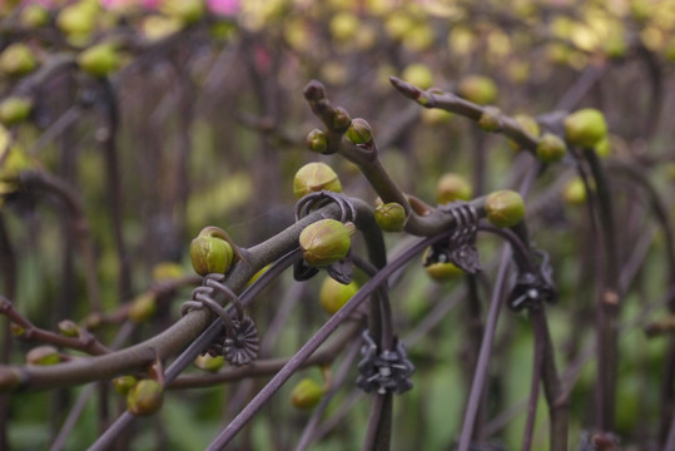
[request] What distance is the spot at pixel (x=228, y=300) from the camera at?
A. 5.1in
B. 11.9in
C. 7.8in
[reply] B.
[request] Would the black plastic clip at (x=236, y=326) be more than 9in from the camera in this shot?
A. Yes
B. No
[reply] A.
[request] How far is the spot at pixel (x=21, y=378) from where the picture was taken?
A. 10.2in
B. 26.8in
C. 6.3in
D. 16.5in
[reply] A.
